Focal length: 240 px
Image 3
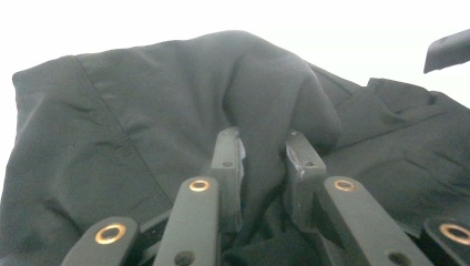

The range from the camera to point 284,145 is 0.094m.
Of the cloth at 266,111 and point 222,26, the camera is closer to the cloth at 266,111.
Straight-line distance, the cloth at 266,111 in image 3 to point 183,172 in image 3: 0.046m.
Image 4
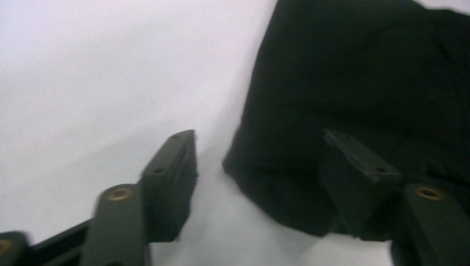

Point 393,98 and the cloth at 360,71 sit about 0.031m from each other.
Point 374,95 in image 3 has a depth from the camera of 0.185m.
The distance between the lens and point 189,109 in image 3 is 0.128m.
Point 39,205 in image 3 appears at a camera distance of 0.095m.
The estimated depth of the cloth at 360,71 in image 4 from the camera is 0.179m.
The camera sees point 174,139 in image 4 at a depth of 0.088m.
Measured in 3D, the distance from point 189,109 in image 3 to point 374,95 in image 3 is 0.144m.
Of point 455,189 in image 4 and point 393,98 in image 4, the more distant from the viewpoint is point 393,98 in image 4.
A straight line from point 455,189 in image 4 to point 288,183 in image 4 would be 0.118m long.
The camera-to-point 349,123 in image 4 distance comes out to 0.156m.
